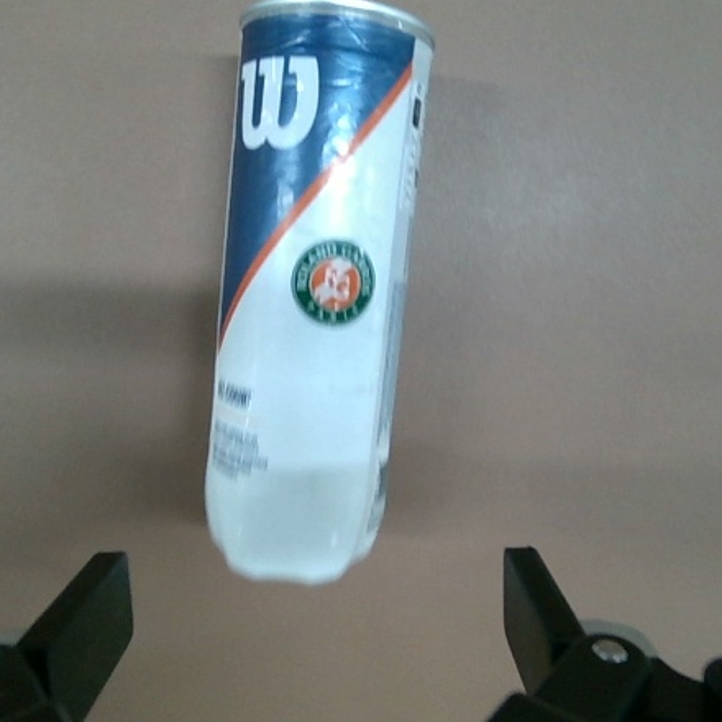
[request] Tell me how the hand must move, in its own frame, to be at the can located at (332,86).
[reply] 0.3 centimeters right, then 13.2 centimeters up, then 5.3 centimeters forward.
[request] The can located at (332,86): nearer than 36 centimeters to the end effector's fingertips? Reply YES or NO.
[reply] YES.
